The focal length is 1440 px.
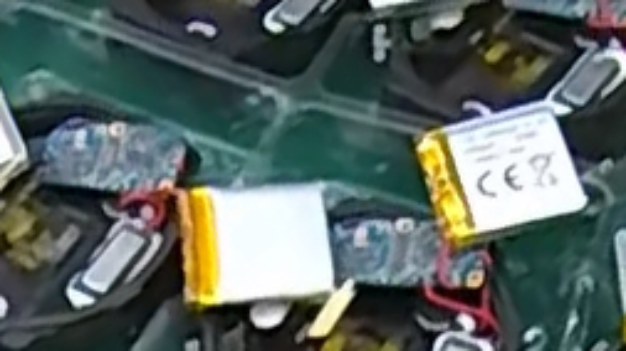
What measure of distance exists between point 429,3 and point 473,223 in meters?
0.057

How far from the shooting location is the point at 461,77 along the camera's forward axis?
26.8 cm

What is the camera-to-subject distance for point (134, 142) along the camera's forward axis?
247 mm

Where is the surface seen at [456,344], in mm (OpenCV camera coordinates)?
(22, 26, 224)

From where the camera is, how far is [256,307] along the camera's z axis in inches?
9.10

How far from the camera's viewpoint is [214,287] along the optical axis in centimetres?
22.5

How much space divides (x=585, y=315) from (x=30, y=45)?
0.119 m

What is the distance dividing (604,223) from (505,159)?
1.9cm

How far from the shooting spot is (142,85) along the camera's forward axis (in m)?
0.272

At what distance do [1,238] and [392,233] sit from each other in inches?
2.64

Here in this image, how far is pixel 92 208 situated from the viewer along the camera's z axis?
24.7 cm

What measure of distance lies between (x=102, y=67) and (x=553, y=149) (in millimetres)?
93

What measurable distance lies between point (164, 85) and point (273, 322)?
6.0 centimetres

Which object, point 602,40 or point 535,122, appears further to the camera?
point 602,40

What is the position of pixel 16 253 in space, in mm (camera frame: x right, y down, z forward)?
(-50, 13, 246)

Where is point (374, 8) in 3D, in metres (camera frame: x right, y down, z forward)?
(0.011, -0.031, 0.264)

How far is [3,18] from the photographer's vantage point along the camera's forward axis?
27.2 cm

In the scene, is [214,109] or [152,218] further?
[214,109]

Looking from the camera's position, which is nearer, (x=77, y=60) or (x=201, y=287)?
(x=201, y=287)

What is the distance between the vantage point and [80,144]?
0.252 meters

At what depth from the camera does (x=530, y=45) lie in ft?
0.886
